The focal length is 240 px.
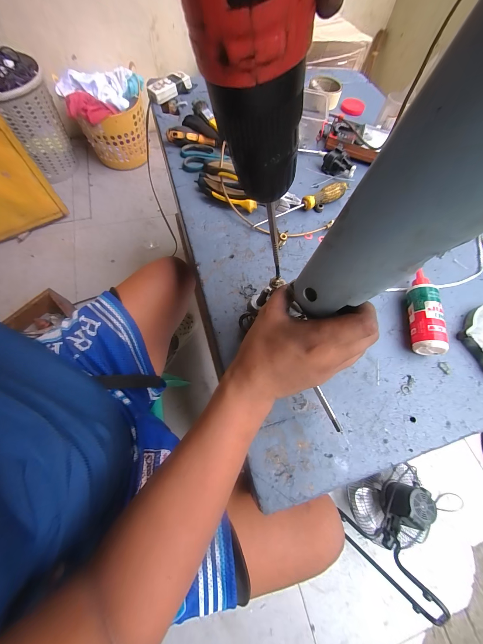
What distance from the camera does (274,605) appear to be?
73.4 centimetres

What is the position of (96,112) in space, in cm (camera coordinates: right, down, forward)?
(-70.8, -102.7, 118.2)

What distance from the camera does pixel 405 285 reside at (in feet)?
1.394

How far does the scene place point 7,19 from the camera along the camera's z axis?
45.71 inches

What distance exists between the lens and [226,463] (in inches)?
8.82

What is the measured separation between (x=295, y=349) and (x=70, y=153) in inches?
72.84

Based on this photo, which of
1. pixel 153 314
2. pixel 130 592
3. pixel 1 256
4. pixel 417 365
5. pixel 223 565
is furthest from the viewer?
pixel 1 256

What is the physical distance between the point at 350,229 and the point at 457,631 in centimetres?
149.2

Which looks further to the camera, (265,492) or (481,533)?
(481,533)

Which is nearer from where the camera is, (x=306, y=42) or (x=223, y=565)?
(x=306, y=42)

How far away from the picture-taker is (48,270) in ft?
3.867

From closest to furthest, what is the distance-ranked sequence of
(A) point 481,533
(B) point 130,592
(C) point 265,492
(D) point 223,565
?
(B) point 130,592 → (C) point 265,492 → (D) point 223,565 → (A) point 481,533

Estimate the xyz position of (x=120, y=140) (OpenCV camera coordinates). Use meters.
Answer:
(-0.662, -0.991, 1.321)

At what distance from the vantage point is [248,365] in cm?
23.3

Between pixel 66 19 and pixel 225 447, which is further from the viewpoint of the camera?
pixel 66 19

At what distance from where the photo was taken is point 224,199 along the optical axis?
1.502 feet

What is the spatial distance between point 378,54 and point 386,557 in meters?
2.607

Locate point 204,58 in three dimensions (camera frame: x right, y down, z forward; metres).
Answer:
(-0.014, -0.102, 0.093)

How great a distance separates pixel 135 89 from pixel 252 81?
5.726ft

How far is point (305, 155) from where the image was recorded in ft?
1.835

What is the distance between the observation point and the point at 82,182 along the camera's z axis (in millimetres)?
1444

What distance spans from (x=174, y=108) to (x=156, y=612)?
0.903 metres

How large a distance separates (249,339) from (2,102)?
1629 mm
